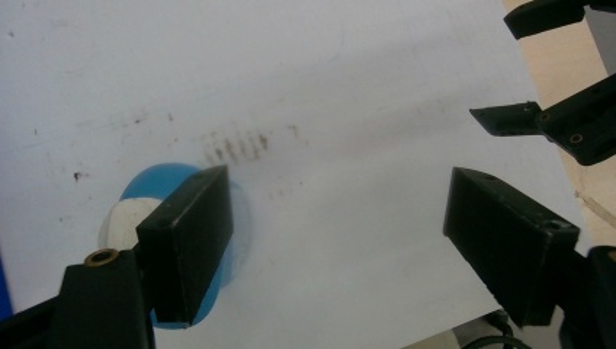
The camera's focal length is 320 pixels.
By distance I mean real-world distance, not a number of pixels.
The distance of the spot at pixel x=366, y=73 from the spot at pixel x=416, y=83 is about 5.6 cm.
The distance of the spot at pixel x=243, y=63 from the spot at pixel x=141, y=26 is about 10.9 cm.
The distance of the spot at pixel x=574, y=231 from the spot at pixel x=469, y=102 is about 31.6 cm.
From where the picture was taken, the spot at pixel x=257, y=186 is about 31.5 cm away.
The spot at pixel x=243, y=63 appears at a camera distance of 32.6 cm.
